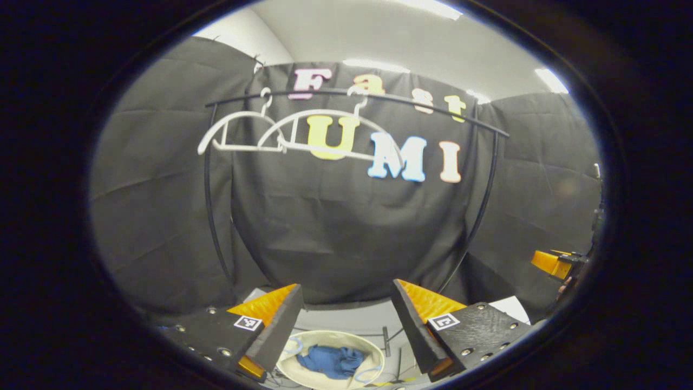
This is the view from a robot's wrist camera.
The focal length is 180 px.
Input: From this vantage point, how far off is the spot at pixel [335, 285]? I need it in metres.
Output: 0.835 meters.
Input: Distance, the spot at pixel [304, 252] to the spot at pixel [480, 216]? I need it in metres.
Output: 0.812 meters.
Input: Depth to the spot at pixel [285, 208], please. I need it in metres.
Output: 0.819 meters.
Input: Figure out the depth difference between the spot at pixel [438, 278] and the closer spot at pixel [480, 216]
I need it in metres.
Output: 0.361 meters.
